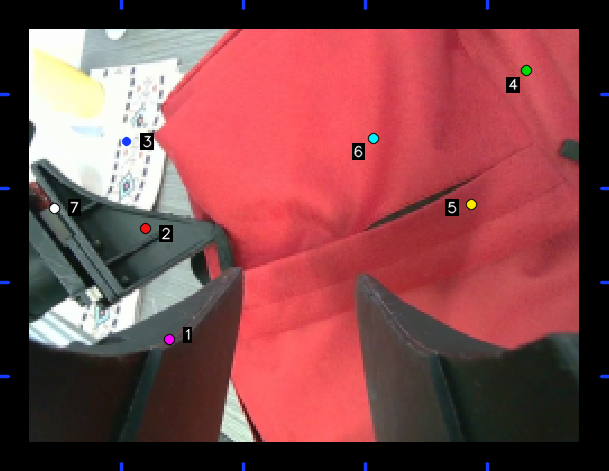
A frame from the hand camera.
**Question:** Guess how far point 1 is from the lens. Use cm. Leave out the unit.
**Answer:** 7.5

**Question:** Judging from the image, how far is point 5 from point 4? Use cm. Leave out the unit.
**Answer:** 8.8

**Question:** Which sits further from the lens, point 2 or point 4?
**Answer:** point 2

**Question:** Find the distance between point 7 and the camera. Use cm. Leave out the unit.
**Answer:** 22.0

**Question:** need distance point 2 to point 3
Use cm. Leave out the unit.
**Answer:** 33.5

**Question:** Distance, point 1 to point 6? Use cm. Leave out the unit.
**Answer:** 15.5

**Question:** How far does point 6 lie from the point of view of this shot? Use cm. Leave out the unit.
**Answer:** 19.2

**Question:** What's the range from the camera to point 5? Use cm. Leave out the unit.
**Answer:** 17.2

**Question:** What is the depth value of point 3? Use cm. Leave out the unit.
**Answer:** 50.7

